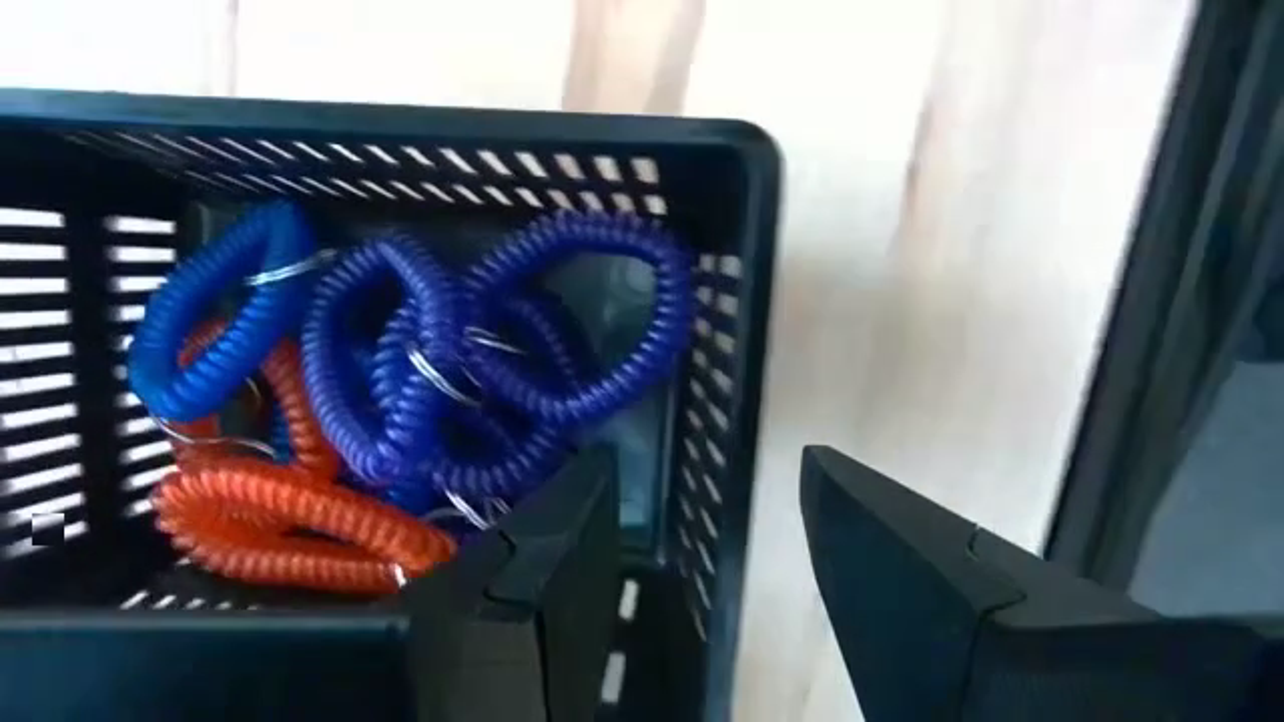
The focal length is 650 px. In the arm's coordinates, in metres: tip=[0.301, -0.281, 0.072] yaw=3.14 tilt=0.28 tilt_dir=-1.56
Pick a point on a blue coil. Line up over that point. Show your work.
Blue coil: pixel (265, 243)
Going straight down, the gripper lands at: (701, 467)
Gap right in the image: about -0.101 m
Gap up in the image: about 0.046 m
Image right, in the arm's axes = (cos(yaw), sin(yaw)) = (cos(3.14), sin(3.14)) = (-1.000, 0.002)
Image up, in the arm's axes = (-sin(yaw), cos(yaw)) = (-0.002, -1.000)
Move = gap right * image right + gap up * image up = -0.101 * (-1.000, 0.002) + 0.046 * (-0.002, -1.000) = (0.101, -0.046) m
New position = tip + move = (0.301, -0.281) + (0.101, -0.046) = (0.402, -0.327) m
Length of the move = sqrt(0.101^2 + (-0.046)^2) = 0.111 m
Lined up already (within 0.02 m)? 0.111 >= 0.02, so no
